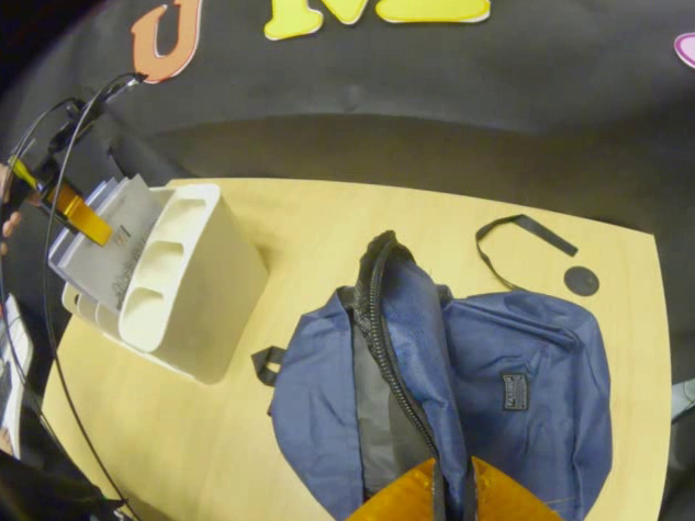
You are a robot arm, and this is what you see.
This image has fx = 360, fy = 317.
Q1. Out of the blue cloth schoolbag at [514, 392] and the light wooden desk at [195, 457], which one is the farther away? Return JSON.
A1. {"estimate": "light wooden desk"}

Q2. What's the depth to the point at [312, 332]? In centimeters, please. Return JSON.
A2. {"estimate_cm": 45.4}

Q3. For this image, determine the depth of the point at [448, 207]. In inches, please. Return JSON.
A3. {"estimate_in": 23.5}

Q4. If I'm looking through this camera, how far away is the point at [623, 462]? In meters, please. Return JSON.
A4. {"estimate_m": 0.247}

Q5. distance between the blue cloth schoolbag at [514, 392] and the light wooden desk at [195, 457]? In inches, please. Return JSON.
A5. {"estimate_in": 18.0}

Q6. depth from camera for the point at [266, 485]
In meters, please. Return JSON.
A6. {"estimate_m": 0.361}

